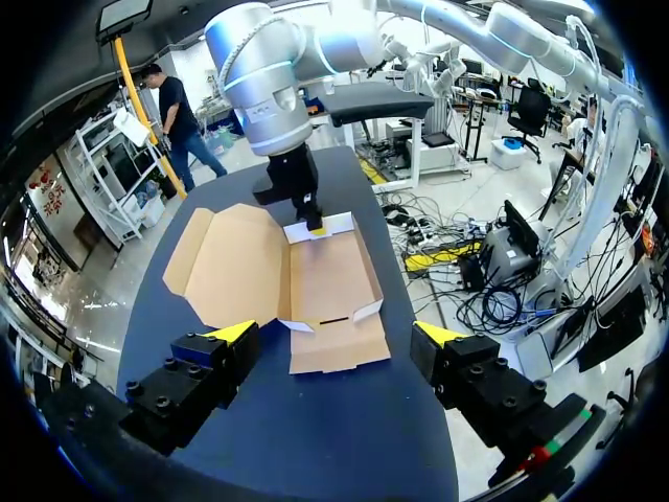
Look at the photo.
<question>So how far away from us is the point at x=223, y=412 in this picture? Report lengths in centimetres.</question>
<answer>around 23.5 centimetres</answer>
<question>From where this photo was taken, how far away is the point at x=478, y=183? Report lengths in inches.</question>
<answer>around 65.6 inches</answer>
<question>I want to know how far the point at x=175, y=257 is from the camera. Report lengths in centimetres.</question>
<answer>around 27.3 centimetres</answer>
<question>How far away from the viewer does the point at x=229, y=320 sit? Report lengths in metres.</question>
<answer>around 0.260 metres</answer>
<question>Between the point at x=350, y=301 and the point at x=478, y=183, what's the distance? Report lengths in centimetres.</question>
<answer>around 195.5 centimetres</answer>
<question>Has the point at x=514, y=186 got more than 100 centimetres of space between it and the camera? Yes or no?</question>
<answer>yes</answer>
